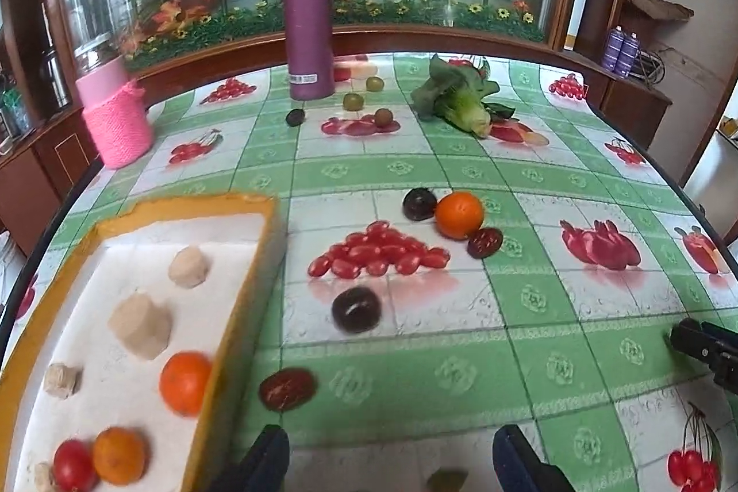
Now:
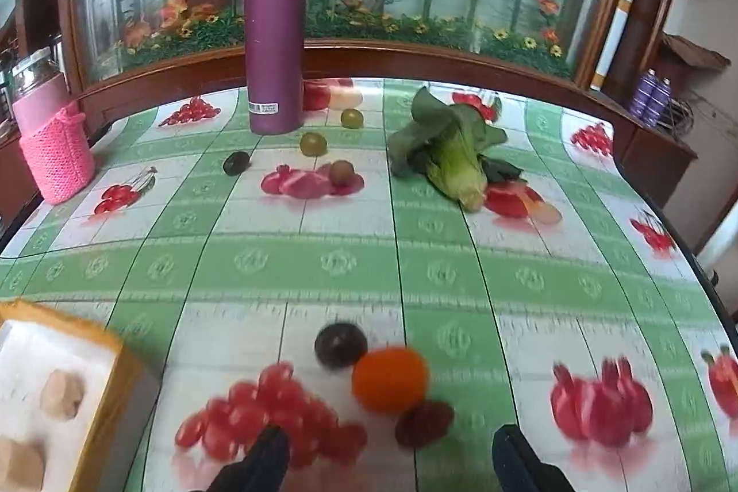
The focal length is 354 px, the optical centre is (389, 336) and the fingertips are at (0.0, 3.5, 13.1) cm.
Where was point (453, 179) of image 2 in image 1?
[467, 116]
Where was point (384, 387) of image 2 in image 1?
[459, 214]
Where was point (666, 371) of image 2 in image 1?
[646, 234]
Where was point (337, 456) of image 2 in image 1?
[432, 266]
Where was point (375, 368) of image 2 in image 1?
[450, 204]
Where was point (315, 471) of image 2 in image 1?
[420, 276]
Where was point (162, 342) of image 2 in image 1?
[281, 220]
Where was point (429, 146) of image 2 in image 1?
[444, 96]
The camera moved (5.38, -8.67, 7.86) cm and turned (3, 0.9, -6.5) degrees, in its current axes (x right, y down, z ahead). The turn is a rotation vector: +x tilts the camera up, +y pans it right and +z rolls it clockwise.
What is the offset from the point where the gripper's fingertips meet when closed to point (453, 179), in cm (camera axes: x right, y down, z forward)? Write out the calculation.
Match in image 1: (467, 116)
Lens distortion: too large to triangulate
Depth by eye ≈ 25.7 cm
Right of the camera ≈ 5.1 cm
Down from the camera ≈ -12.4 cm
From the fingertips = (right, down, depth) − fingertips = (5.1, -12.4, 25.7) − (0.0, 3.5, 13.1) = (5.1, -15.9, 12.6) cm
Is that point where the fingertips would close? no
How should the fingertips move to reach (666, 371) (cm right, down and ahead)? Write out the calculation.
Match in image 1: (646, 234)
Lens distortion: too large to triangulate
Depth by eye ≈ 20.8 cm
Right of the camera ≈ 21.2 cm
Down from the camera ≈ 2.7 cm
From the fingertips = (right, down, depth) − fingertips = (21.2, 2.7, 20.8) − (0.0, 3.5, 13.1) = (21.2, -0.8, 7.7) cm
Is that point where the fingertips would close? no
